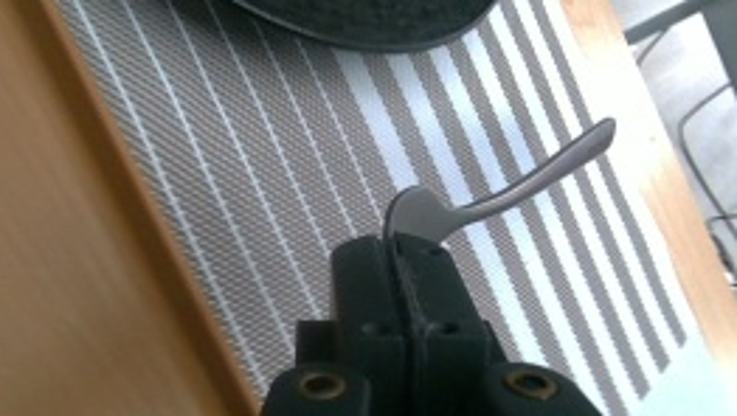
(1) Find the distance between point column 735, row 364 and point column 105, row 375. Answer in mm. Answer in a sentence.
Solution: The Euclidean distance from point column 735, row 364 to point column 105, row 375 measures 340 mm.
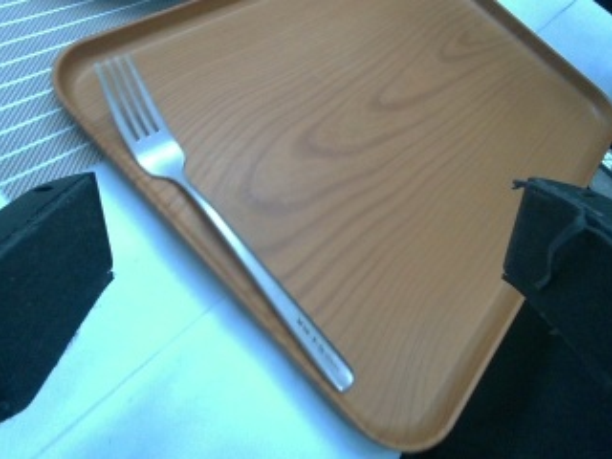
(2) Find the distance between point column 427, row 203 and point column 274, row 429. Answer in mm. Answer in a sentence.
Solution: The Euclidean distance from point column 427, row 203 to point column 274, row 429 measures 159 mm.
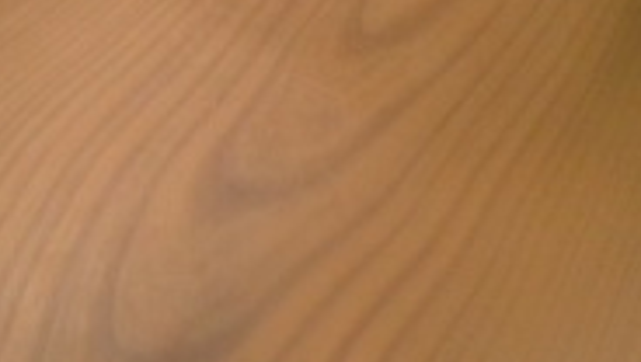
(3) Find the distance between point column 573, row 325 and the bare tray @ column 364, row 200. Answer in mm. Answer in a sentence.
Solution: The Euclidean distance from point column 573, row 325 to the bare tray @ column 364, row 200 measures 67 mm.
